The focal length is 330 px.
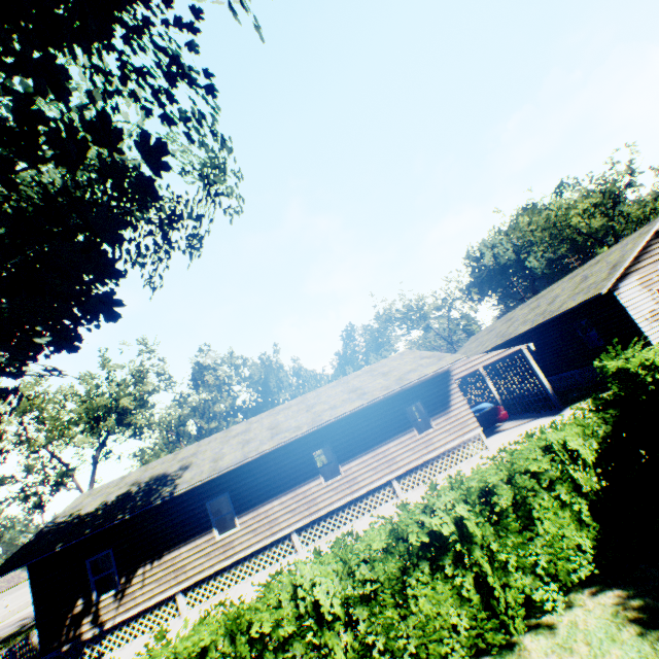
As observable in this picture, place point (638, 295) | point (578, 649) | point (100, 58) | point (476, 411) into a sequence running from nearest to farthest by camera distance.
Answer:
1. point (578, 649)
2. point (100, 58)
3. point (638, 295)
4. point (476, 411)

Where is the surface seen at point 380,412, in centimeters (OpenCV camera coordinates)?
(252, 409, 1627)

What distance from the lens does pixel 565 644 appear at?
15.5 ft

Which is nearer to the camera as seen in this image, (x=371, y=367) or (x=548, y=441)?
(x=548, y=441)

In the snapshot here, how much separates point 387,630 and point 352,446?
35.5 ft

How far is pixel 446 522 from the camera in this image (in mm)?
5668

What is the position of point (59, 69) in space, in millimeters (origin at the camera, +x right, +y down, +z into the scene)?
(-4742, -4562, 5781)

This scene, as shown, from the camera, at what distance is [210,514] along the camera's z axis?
14344 mm

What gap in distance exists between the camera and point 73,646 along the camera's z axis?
12.7m

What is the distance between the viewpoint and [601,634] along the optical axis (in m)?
4.60

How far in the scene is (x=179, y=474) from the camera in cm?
1536

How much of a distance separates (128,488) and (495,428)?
20.4 m

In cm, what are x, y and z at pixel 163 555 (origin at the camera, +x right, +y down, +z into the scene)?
(-694, 943, 1375)

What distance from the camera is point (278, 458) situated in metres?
15.3

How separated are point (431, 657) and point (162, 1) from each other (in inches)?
396

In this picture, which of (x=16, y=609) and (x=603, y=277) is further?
(x=16, y=609)

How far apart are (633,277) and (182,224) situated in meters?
21.6

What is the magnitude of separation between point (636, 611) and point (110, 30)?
11.5m

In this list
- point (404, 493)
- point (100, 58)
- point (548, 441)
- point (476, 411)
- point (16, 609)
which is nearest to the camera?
point (100, 58)

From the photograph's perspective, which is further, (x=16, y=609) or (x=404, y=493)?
(x=16, y=609)

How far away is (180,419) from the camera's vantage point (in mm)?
53000

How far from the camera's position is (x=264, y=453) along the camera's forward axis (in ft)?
46.6

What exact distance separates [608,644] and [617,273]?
55.8 ft
